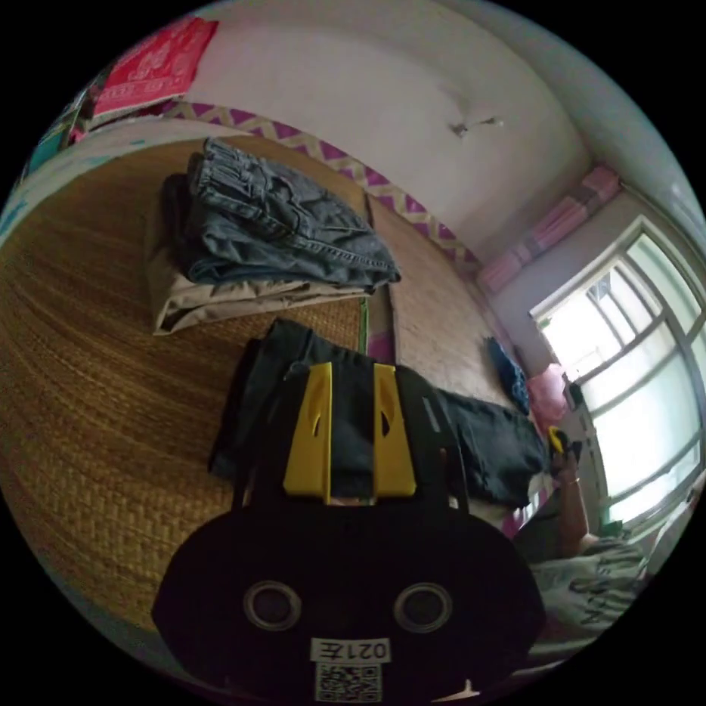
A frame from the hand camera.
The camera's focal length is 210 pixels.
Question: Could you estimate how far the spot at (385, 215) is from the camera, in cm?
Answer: 146.1 centimetres

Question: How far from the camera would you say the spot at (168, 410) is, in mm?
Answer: 188 millimetres

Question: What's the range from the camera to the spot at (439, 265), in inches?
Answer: 57.9 inches

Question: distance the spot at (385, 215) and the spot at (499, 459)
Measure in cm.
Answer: 169.7 centimetres

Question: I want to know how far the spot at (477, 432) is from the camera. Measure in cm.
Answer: 55.0 centimetres

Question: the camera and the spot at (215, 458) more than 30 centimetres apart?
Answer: No

